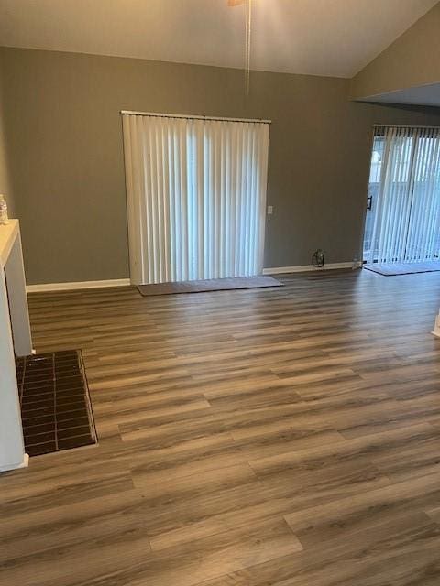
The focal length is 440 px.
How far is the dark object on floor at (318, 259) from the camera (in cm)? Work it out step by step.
Edges: (318, 248), (318, 268)
Actual span ≈ 29.1 cm
Apparent span = 268 - 248 = 20 px
Distance = focal length · actual span / apparent span = 440 · 29.1 / 20 = 640.2 cm
